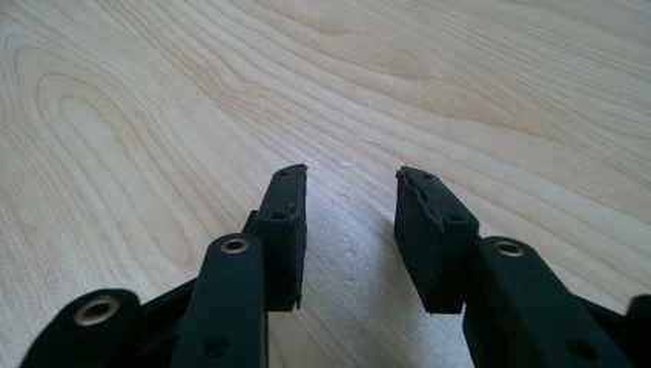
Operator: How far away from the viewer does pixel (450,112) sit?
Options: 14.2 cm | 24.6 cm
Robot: 14.2 cm
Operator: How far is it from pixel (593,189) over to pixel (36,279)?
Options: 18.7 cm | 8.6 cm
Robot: 18.7 cm
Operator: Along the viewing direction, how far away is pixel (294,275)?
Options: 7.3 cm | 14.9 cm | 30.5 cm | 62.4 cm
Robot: 7.3 cm
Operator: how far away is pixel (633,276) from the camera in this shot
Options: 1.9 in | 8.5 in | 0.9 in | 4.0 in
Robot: 4.0 in
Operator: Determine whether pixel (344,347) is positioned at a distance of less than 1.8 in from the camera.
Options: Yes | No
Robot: No
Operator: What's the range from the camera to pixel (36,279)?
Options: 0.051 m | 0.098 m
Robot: 0.098 m
